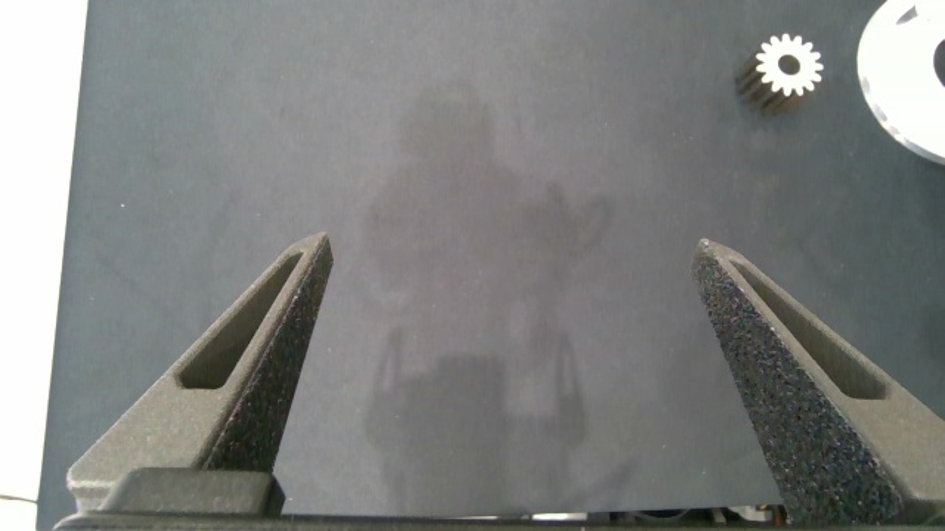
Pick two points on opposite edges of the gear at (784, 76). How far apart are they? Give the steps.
True size: about 3.8 cm
Opposite edges: (757, 54), (804, 92)
Size in the image = sqrt((804 - 757)^2 + (92 - 54)^2) = 60 px
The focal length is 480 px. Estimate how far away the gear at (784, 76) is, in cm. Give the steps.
Distance = focal length * true size / size in the image = 480 * 3.8 / 60 = 30.4 cm
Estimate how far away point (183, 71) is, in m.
0.319
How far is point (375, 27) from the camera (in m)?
0.328
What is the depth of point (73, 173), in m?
0.306
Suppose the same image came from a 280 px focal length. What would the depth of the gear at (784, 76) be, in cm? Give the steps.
Distance = focal length * true size / size in the image = 280 * 3.8 / 60 = 17.7 cm
